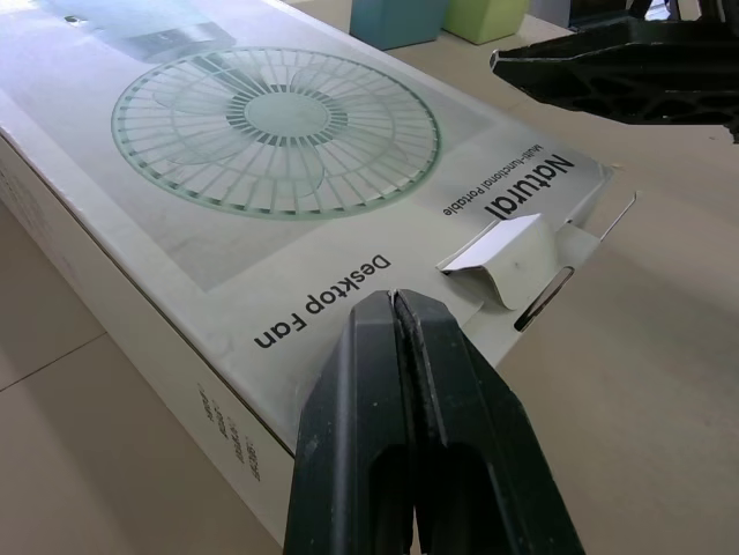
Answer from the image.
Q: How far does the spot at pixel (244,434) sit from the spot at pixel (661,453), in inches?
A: Roughly 6.7 in in a straight line.
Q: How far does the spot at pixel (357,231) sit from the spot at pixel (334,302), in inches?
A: Roughly 1.0 in in a straight line.
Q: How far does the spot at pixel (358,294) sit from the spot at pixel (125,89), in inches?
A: Roughly 4.6 in in a straight line.
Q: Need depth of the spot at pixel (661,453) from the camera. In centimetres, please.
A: The spot at pixel (661,453) sits about 18.2 cm away.
